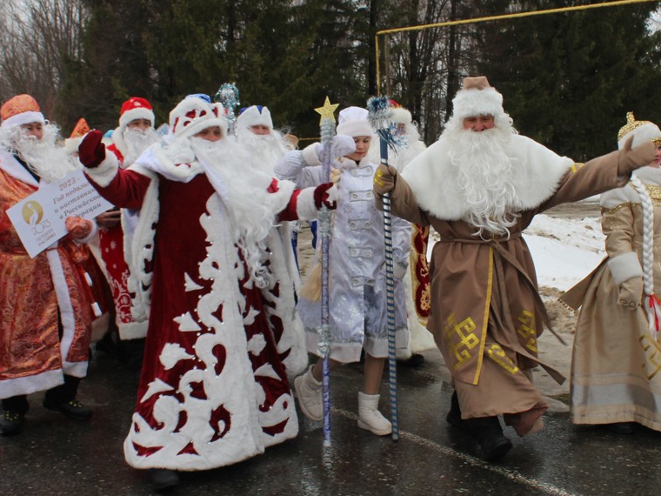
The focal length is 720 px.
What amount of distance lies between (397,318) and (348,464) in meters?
1.01

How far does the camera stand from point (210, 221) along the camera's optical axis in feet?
12.6

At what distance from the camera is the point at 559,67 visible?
25.0 metres

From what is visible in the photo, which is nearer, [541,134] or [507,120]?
[507,120]

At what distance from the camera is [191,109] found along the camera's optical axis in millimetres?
3901

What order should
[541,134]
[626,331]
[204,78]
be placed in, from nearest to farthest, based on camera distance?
[626,331], [204,78], [541,134]

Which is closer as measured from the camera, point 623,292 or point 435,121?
point 623,292

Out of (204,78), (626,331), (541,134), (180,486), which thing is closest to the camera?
(180,486)

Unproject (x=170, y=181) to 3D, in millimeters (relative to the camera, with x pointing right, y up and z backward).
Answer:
(-854, 354, -3856)

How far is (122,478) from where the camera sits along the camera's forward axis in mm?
3852

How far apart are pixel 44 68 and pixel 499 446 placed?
28.6 metres

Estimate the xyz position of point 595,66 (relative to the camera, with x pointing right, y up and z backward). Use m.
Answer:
(9.52, 6.51, -25.74)

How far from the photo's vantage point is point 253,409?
389 centimetres

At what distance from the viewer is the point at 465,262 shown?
161 inches

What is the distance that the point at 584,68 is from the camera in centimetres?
2531

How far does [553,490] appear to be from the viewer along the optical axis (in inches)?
141

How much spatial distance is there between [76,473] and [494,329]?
2.41 m

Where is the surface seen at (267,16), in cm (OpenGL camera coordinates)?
(-177, 650, -2036)

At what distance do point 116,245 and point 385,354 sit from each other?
2.59 metres

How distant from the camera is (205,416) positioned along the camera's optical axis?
12.1 ft

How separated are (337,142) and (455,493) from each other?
207cm

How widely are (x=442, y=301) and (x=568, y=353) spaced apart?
254 cm

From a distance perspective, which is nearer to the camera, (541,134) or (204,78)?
(204,78)
